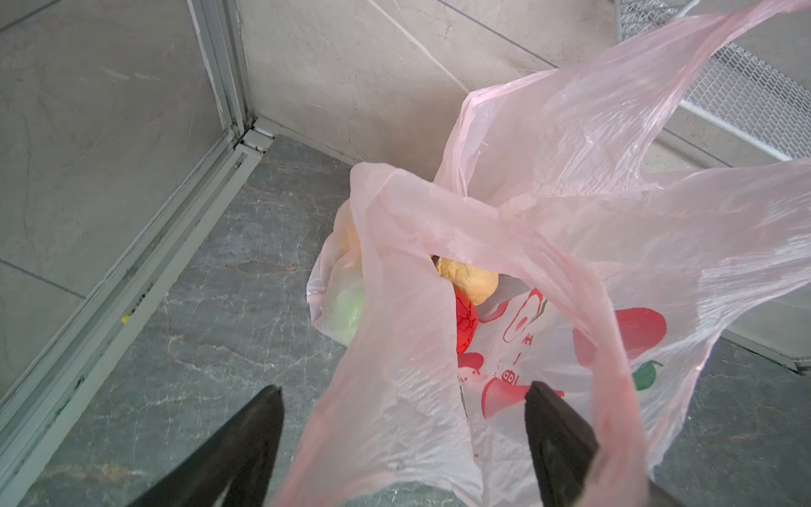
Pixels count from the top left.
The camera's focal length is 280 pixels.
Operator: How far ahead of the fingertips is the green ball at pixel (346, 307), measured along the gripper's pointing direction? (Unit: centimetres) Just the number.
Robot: 16.0
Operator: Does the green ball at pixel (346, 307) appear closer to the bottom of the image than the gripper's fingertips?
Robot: no
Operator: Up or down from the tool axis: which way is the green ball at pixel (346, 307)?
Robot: down
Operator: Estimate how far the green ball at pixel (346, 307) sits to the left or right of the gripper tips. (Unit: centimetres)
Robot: 5.4 left
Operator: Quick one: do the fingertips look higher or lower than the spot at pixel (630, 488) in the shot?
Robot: higher
